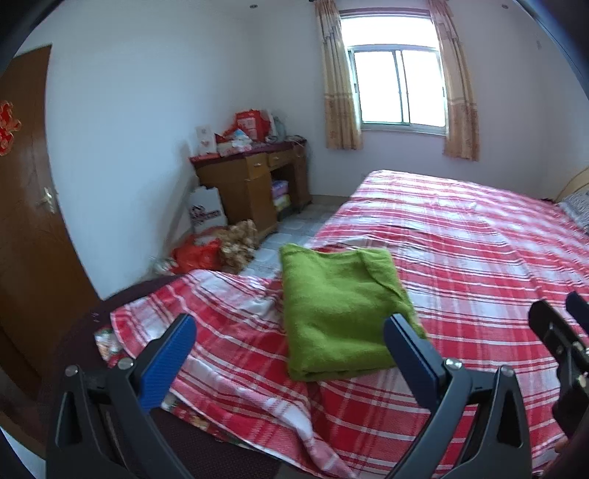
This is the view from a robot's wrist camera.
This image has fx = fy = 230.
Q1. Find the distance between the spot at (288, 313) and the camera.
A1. 30 centimeters

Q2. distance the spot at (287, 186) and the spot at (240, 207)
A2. 73 centimeters

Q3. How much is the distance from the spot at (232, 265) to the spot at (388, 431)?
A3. 145 centimeters

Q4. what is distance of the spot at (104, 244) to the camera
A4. 113 centimeters

